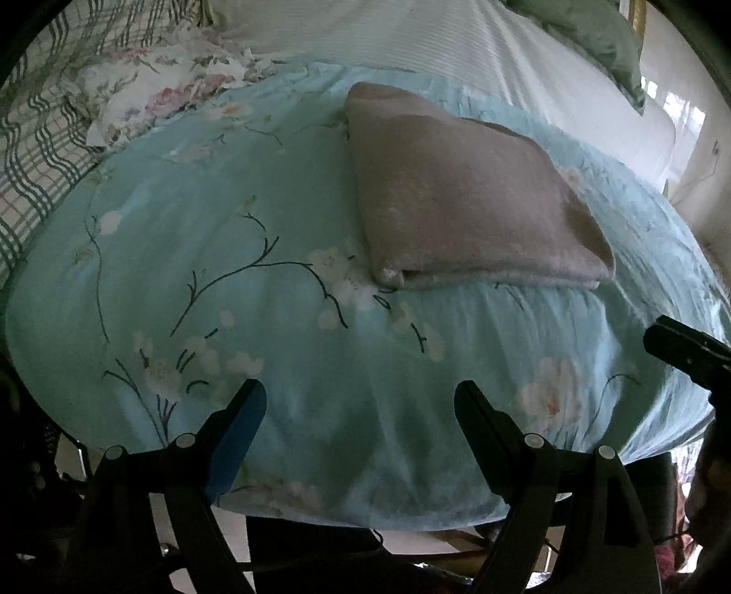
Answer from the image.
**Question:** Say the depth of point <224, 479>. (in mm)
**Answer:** 68 mm

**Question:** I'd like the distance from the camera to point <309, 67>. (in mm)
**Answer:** 433 mm

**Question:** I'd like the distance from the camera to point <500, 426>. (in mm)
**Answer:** 79 mm

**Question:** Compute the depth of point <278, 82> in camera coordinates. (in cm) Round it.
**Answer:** 39 cm

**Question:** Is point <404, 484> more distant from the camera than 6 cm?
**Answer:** Yes

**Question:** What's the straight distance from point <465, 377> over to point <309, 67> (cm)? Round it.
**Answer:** 64 cm

